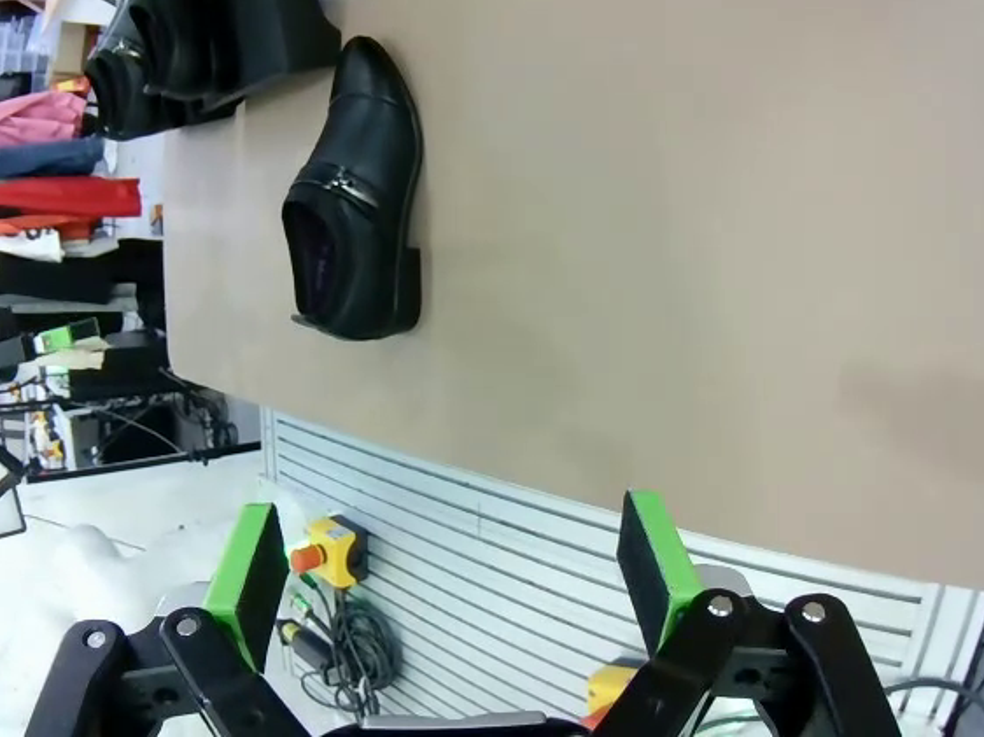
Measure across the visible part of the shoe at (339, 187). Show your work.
True span ≈ 10.2 cm
Edges: (291, 187), (414, 188)
Apparent span = √((414 - 291)² + (188 - 187)²) = 123 px
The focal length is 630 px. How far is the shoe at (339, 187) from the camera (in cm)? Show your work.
Distance from the camera = focal length × true span / apparent span = 630 × 10.2 / 123 = 52.2 cm
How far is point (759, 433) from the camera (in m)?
0.335
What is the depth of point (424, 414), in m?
0.547
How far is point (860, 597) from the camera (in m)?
0.391
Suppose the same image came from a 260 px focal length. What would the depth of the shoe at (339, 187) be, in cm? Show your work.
Distance from the camera = focal length × true span / apparent span = 260 × 10.2 / 123 = 21.6 cm
